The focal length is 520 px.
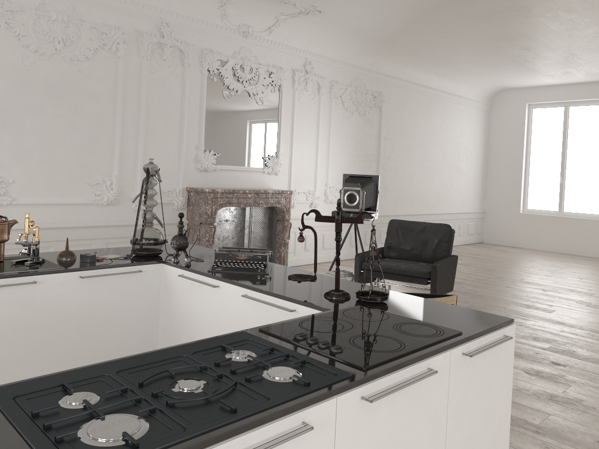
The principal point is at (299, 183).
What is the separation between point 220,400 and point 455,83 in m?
11.1

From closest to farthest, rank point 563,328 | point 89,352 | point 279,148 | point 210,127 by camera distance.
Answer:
point 89,352
point 563,328
point 210,127
point 279,148

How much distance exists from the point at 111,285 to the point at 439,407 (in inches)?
81.0

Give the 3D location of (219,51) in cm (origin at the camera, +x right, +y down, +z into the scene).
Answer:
(-111, -181, 711)

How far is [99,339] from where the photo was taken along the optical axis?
306cm

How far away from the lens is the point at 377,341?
186 cm

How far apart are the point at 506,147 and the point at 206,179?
8.51 m

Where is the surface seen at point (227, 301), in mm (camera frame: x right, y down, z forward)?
(-392, 650, 2828)

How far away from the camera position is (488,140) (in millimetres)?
12984

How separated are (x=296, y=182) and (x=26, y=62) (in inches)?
166

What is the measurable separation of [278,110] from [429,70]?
4.13 meters

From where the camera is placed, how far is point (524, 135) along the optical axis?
12365 millimetres

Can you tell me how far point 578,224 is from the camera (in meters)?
11.5

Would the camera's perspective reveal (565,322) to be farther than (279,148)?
No

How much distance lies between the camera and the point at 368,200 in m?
6.82

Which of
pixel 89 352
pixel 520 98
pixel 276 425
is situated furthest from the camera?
pixel 520 98

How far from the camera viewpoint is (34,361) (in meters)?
2.81

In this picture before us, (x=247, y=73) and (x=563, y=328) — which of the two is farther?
(x=247, y=73)

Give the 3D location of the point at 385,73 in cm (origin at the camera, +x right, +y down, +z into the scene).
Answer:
(163, -208, 979)

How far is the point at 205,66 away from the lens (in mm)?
6924

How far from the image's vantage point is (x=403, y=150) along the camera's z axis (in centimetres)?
1037

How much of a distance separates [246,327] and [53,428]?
1600 mm

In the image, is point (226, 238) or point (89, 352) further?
point (226, 238)
